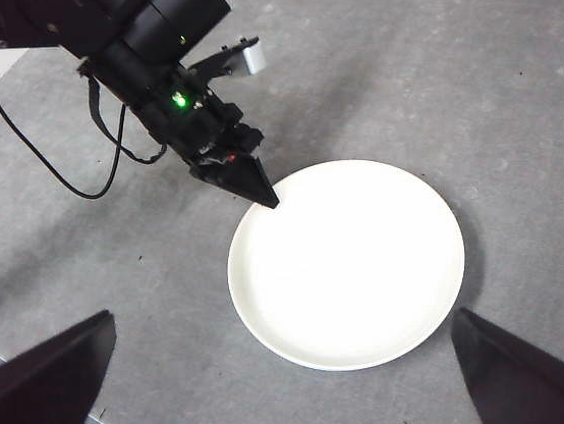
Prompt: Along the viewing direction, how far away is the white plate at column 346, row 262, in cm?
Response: Roughly 43 centimeters.

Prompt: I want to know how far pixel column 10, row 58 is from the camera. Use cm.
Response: The depth is 79 centimeters.

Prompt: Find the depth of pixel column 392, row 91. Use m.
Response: Roughly 0.54 meters from the viewpoint.

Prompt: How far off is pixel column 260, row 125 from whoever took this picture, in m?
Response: Around 0.56 meters.

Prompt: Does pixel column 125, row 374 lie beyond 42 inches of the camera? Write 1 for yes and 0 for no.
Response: 0

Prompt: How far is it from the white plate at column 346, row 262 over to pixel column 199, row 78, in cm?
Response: Somewhere around 21 centimeters.

